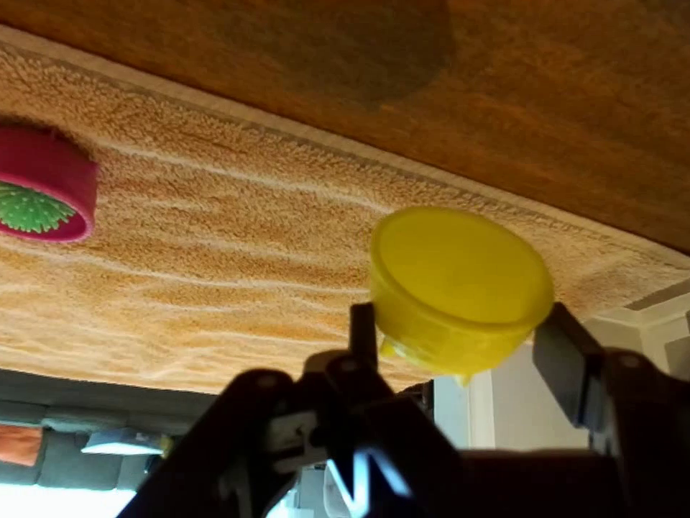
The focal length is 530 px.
> If I drew a straight line from the yellow cup at [463, 270] to the orange towel at [222, 238], how long would it be, in inches?
roughly 7.8 inches
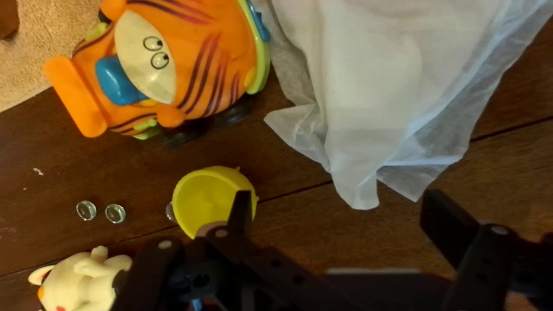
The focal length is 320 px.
> If I drew a straight line from the spot at pixel [326, 252] to the orange striped plastic toy at [195, 56], how long would it be, in inches?
roughly 6.7 inches
